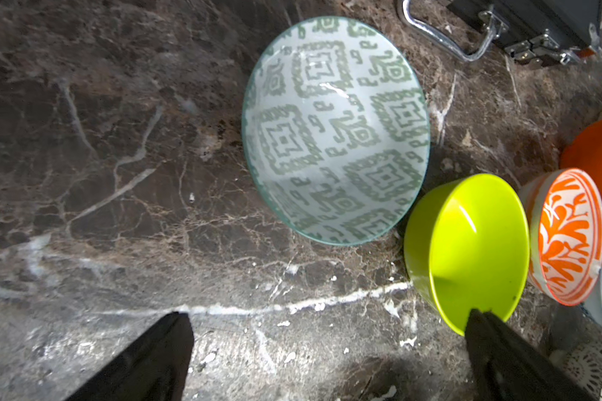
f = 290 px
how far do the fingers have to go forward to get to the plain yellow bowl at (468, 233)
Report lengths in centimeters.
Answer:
14.4 centimeters
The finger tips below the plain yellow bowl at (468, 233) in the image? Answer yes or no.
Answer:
Yes
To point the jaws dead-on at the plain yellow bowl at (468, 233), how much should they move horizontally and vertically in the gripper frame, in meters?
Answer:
Right: 0.128 meters and down: 0.084 meters
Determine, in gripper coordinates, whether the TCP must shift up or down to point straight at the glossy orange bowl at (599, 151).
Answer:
Down
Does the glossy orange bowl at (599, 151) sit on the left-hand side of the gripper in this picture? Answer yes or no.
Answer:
No
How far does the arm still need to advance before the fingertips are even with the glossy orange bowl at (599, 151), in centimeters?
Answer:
21.5 centimeters
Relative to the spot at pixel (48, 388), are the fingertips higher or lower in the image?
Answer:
Higher
